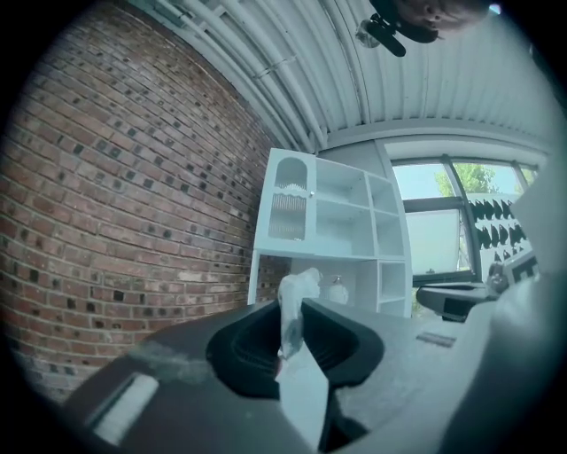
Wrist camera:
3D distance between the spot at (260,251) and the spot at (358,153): 154.3 centimeters.
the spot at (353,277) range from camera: 88.8 centimeters.
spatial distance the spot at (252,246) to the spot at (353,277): 76.9 centimeters.
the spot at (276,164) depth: 72.9 centimeters.
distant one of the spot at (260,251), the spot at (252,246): The spot at (252,246).
